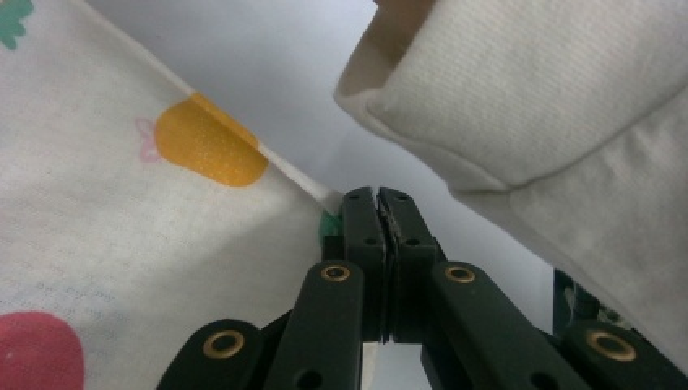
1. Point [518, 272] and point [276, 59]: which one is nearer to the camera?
Point [276, 59]
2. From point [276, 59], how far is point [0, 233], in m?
0.121 m
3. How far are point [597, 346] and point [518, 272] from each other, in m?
0.180 m
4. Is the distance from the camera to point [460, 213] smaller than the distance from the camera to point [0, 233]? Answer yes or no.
No
